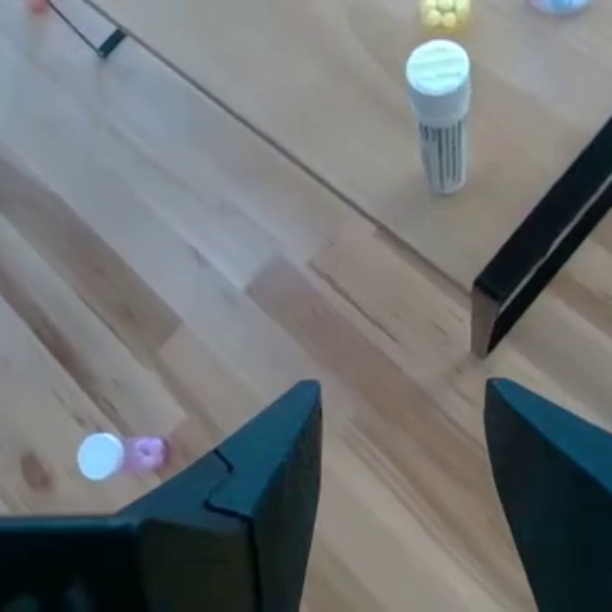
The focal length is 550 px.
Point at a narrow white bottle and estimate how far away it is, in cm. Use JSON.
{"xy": [437, 67], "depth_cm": 15.9}
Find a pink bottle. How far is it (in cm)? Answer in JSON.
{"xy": [107, 456], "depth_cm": 32.1}
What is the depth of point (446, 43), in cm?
15.9
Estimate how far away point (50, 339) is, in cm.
41.4
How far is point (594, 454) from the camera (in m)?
0.073
